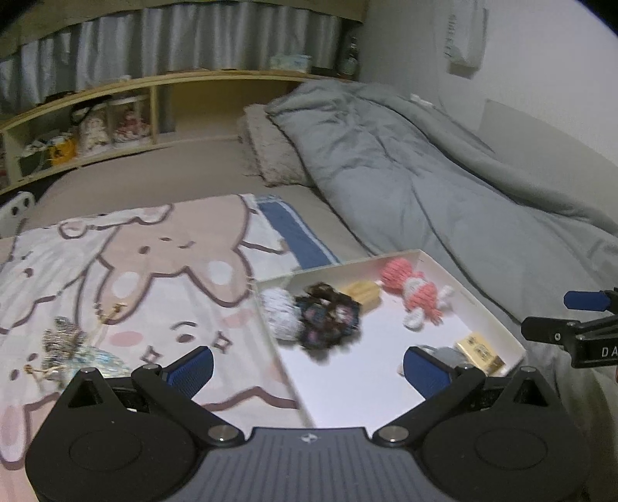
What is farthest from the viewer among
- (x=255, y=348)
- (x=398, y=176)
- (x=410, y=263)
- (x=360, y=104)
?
(x=360, y=104)

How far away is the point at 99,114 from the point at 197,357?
1247mm

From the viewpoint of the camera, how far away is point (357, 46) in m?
1.09

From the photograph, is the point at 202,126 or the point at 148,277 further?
the point at 202,126

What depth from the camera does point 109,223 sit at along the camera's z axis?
0.52 metres

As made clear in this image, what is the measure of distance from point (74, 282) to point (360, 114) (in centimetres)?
88.6

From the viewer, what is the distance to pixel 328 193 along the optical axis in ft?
2.28

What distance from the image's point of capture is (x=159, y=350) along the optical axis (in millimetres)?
332

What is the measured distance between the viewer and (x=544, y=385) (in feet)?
0.22

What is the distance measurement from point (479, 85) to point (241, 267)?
1.02 metres

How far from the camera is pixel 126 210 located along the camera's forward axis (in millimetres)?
563

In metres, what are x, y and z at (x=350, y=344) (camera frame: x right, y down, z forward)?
(0.054, 0.082, 0.378)

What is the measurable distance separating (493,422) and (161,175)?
0.94 metres

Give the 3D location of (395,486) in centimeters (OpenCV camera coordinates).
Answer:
(1.7, 3.9, 4.4)

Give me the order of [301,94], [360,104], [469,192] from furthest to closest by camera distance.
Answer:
[360,104] > [301,94] > [469,192]

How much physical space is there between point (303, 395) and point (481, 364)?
23.8 cm

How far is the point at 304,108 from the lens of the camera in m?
0.75

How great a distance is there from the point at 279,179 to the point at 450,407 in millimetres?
813

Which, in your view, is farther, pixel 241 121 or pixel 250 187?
pixel 241 121

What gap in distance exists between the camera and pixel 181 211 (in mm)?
580

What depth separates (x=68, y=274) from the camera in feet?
1.29

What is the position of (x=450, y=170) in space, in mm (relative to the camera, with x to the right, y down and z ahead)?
(360, -286, 634)

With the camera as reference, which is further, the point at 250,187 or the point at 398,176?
the point at 250,187
